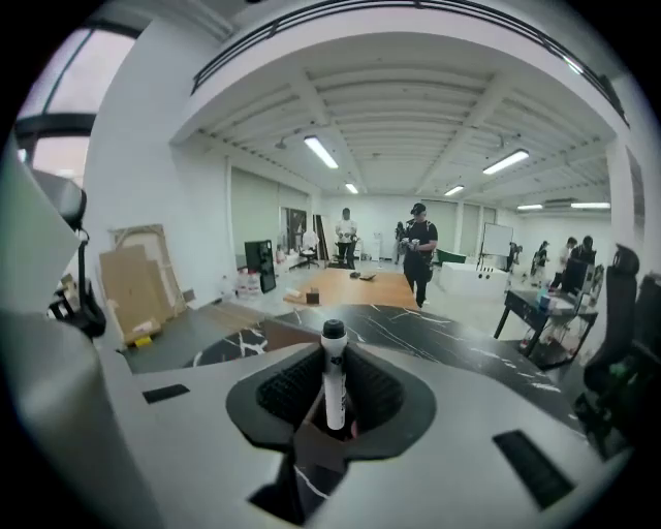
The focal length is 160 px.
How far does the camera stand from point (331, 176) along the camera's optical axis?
4.424 metres

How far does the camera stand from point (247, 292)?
291.6 centimetres

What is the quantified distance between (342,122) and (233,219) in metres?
2.706

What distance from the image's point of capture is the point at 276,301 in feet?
9.395

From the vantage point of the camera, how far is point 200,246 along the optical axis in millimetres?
2165

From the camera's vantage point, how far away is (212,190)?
2170 millimetres

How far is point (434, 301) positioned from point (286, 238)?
4.295 m

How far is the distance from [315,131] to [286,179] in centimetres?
221.7

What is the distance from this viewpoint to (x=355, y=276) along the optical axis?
1.719 meters

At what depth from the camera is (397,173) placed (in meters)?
3.936

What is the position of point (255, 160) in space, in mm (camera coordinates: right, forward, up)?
(-1804, 2925, 2419)

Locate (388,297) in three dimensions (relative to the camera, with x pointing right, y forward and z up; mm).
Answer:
(429, 1215, -237)

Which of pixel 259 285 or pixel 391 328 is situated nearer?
pixel 391 328

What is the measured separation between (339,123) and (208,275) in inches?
133.16

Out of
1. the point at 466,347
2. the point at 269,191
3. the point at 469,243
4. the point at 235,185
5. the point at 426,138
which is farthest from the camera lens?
the point at 469,243

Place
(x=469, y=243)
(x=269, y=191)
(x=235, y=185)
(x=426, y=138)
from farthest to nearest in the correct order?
(x=469, y=243) > (x=269, y=191) > (x=235, y=185) > (x=426, y=138)

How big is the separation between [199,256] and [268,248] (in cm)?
134.3

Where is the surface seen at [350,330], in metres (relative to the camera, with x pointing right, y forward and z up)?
(0.042, 0.421, -0.175)

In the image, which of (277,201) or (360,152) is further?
(277,201)

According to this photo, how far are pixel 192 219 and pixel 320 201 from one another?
173.37 inches

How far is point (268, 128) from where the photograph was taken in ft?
6.456

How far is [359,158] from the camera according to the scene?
10.578ft

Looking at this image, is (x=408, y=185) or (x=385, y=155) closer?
(x=385, y=155)
